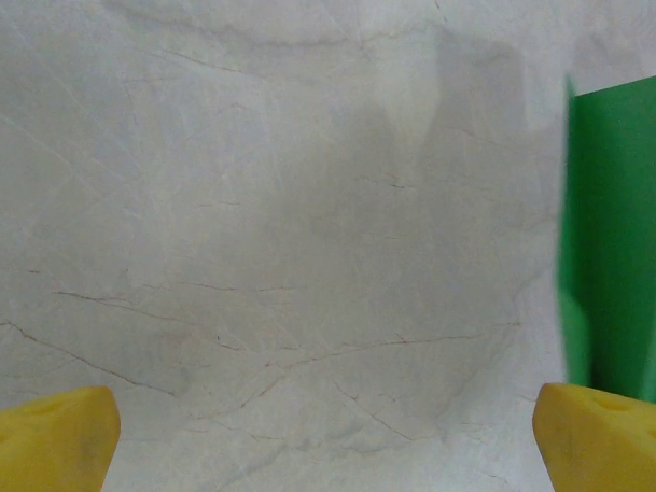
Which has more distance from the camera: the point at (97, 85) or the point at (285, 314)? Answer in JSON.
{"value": "point at (285, 314)"}

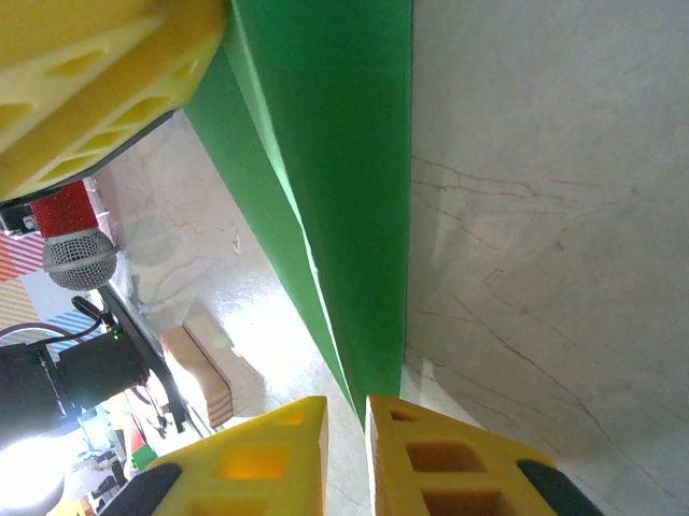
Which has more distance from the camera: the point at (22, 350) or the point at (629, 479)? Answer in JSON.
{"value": "point at (22, 350)"}

